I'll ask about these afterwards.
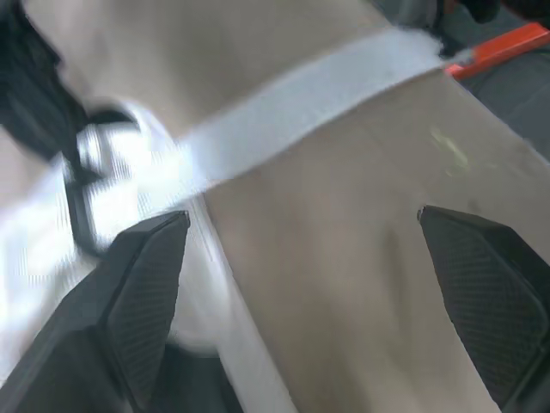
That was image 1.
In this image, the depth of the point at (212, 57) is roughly 7.0 inches.
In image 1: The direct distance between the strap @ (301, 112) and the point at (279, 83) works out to 0.8 inches.
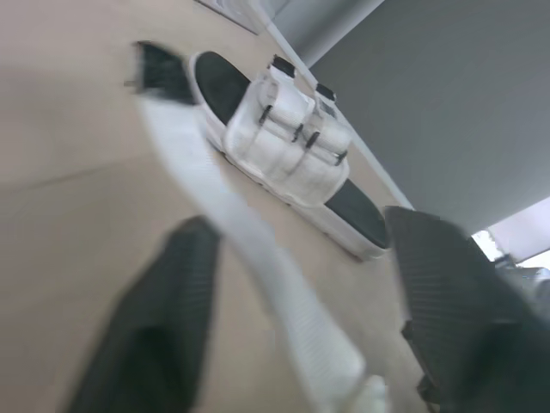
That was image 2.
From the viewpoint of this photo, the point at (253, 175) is 10.5 inches away.
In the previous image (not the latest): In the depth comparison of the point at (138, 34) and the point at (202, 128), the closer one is the point at (202, 128).
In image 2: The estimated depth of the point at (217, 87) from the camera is 10.2 inches.
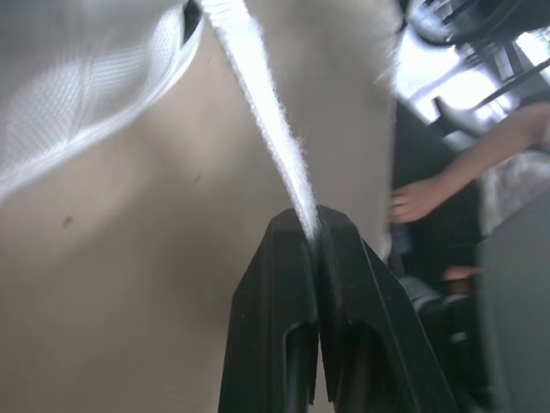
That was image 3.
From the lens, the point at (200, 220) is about 4.6 inches away.
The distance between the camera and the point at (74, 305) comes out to 3.3 inches.
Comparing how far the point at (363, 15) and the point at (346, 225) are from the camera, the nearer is the point at (346, 225).
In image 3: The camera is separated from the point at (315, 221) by 3.1 inches.
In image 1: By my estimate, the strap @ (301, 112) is 5.7 inches from the camera.
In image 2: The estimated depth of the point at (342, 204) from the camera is 12.5 inches.
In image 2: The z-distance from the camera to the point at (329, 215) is 11.8 inches.
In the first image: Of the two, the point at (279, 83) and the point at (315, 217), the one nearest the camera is the point at (315, 217).
